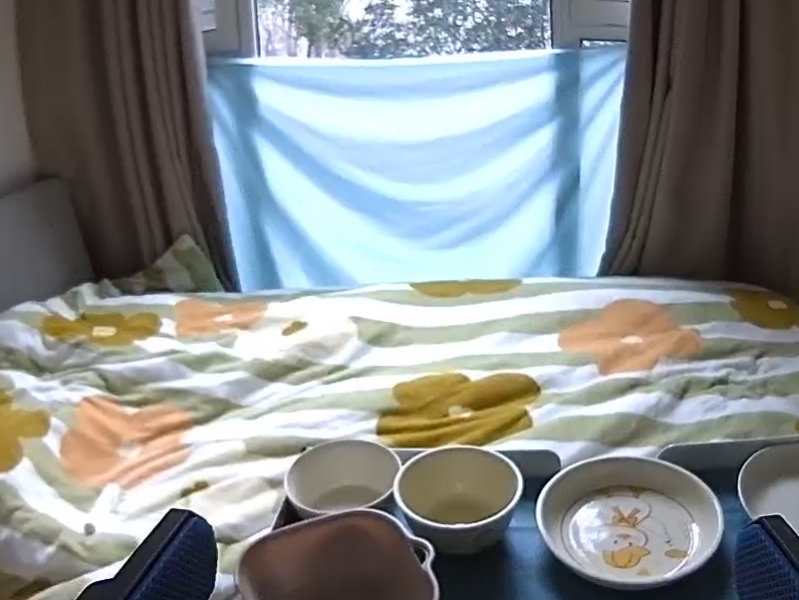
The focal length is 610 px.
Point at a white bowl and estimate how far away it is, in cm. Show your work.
Pixel: (340, 480)
Opposite edges: (283, 485), (400, 467)
Size in the image = √((400 − 283)² + (485 − 467)²) = 118 px
Real size ≈ 12.3 cm
Distance from the camera = focal length × real size / size in the image = 610 × 12.3 / 118 = 63.6 cm
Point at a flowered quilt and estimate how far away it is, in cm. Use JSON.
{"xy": [319, 370], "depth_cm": 125.0}
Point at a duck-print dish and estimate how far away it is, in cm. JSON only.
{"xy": [629, 534], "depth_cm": 55.3}
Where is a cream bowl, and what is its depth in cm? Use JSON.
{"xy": [459, 496], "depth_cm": 58.4}
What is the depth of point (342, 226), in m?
1.741
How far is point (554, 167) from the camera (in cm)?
166.7
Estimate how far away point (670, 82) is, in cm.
138.1
